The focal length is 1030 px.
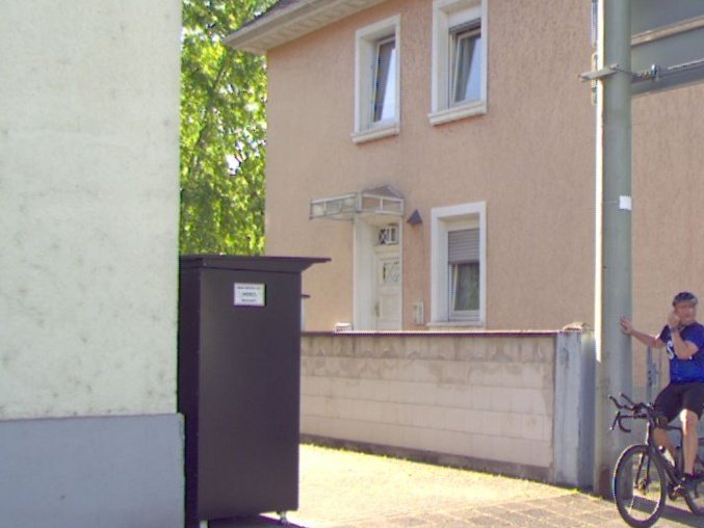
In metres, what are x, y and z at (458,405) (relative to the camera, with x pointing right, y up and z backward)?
(1.17, -1.49, -11.12)

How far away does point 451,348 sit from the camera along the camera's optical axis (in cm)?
1128

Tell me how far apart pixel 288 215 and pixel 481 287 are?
5873 millimetres

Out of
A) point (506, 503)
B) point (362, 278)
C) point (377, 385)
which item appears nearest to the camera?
point (506, 503)

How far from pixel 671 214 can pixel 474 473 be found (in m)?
4.79

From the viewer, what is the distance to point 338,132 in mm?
19351

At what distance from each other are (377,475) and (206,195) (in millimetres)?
18900

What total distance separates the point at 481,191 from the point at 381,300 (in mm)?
3426

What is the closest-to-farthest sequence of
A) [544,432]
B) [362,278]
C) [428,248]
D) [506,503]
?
[506,503], [544,432], [428,248], [362,278]

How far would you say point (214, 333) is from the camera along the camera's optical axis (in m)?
7.47

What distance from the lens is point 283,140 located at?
68.6 feet

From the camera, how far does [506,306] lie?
1548cm

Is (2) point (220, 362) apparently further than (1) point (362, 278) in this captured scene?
No

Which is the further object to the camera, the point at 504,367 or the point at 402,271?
the point at 402,271

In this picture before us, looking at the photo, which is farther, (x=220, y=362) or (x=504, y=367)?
(x=504, y=367)

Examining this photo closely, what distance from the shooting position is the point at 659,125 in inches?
524

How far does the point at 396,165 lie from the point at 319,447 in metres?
6.60

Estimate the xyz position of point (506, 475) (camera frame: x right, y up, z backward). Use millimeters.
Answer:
(1543, -2030, -10075)

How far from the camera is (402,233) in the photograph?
17.7 m

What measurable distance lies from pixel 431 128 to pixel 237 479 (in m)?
10.5

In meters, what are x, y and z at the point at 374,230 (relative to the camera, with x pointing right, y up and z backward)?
(0.44, 0.57, -18.74)

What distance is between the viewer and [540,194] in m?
15.0

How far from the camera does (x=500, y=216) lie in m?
15.7
